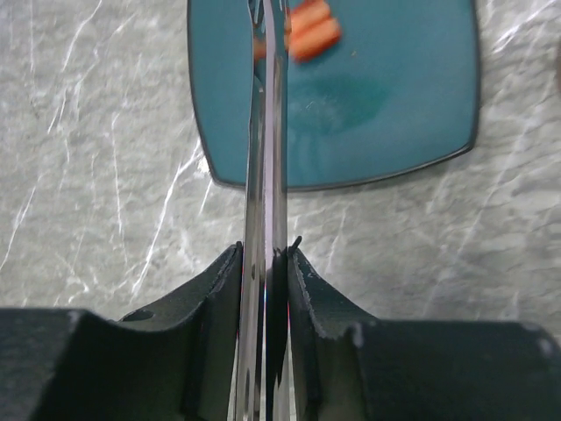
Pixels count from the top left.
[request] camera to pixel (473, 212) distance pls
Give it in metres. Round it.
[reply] approx. 0.22 m
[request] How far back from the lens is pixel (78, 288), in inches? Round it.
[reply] approx. 11 in
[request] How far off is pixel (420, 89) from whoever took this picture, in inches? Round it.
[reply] approx. 8 in
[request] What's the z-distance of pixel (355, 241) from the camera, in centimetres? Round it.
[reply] approx. 24 cm
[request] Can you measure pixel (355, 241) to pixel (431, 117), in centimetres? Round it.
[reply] approx. 9 cm
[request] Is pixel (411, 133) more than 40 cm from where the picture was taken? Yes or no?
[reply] no
